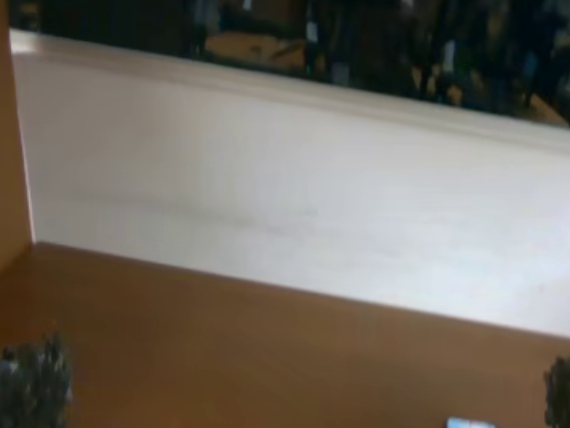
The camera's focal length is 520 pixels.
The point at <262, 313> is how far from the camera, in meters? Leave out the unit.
0.933
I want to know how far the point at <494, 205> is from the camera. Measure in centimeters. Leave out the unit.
88.7
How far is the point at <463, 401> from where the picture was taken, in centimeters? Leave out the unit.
80.1
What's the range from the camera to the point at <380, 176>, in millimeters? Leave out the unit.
895
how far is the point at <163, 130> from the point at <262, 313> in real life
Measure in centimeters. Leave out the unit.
36.6
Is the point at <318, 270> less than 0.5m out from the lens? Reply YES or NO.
NO.
